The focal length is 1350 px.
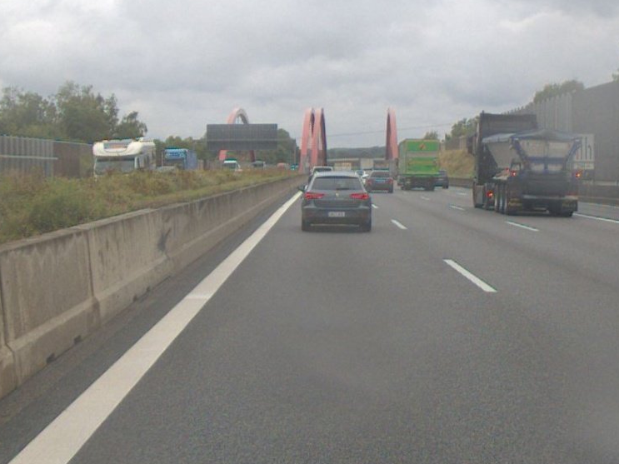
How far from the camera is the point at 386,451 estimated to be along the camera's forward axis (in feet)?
24.1

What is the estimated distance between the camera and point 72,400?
8853 mm

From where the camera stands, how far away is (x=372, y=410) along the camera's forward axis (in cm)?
875

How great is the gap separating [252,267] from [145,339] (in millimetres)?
8844

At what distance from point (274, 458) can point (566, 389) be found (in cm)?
304

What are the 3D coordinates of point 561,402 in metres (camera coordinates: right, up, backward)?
(1.68, -1.09, -9.00)

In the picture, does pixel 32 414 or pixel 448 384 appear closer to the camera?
pixel 32 414

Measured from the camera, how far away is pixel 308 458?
723 centimetres

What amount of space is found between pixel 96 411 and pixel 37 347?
145 centimetres

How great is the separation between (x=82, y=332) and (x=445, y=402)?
3.89 metres

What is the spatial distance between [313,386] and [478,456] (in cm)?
246

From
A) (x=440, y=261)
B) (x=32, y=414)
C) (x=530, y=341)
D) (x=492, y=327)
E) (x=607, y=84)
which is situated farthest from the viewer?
(x=607, y=84)

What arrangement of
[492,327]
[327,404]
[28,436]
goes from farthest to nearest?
[492,327], [327,404], [28,436]

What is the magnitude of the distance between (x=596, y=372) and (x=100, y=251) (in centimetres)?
511

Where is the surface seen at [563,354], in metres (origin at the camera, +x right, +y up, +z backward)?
(2.12, -0.97, -11.21)

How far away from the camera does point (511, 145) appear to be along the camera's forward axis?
1922 inches

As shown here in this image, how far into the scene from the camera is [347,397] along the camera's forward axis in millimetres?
9179

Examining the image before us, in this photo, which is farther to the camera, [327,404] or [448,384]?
[448,384]

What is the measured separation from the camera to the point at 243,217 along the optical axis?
1415 inches

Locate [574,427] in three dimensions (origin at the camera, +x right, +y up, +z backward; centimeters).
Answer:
(160, -113, -816)

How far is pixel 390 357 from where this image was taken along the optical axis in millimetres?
11029

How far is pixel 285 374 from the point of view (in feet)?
33.4

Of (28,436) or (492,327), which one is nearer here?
(28,436)
